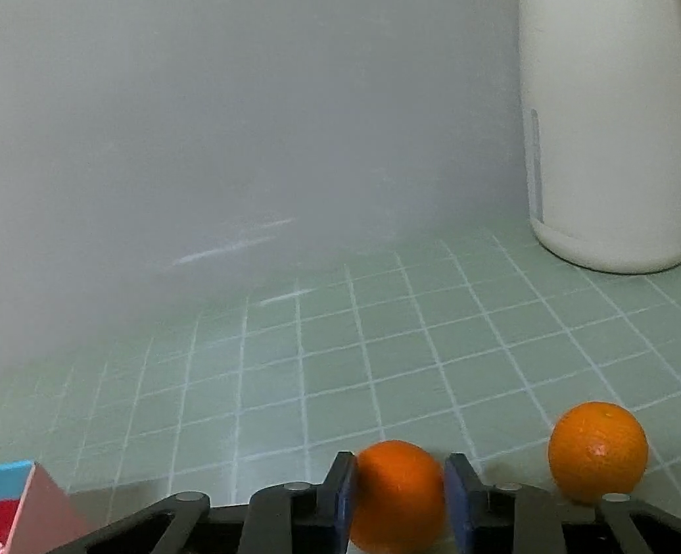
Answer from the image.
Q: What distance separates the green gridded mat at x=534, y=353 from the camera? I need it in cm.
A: 23.5 cm
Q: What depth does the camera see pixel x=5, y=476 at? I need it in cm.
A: 16.8 cm
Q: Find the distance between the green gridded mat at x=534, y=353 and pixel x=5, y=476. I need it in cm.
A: 26.3 cm
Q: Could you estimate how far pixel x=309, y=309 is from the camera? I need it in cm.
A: 32.1 cm
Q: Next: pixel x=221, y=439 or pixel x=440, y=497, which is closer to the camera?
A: pixel x=440, y=497
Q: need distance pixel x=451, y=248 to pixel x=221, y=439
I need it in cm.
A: 20.9 cm
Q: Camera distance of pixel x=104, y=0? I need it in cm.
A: 29.2 cm
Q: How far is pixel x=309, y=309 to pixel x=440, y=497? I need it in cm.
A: 19.4 cm
